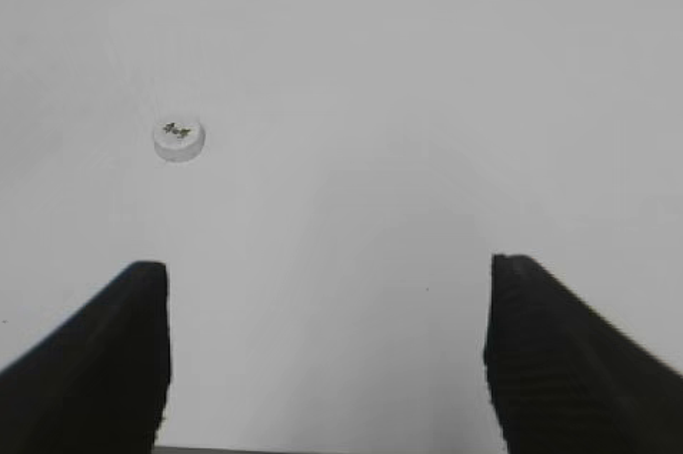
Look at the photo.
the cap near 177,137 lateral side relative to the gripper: left
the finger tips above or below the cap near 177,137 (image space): below
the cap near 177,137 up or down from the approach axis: down
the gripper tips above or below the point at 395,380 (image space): above
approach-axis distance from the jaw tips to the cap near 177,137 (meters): 0.293
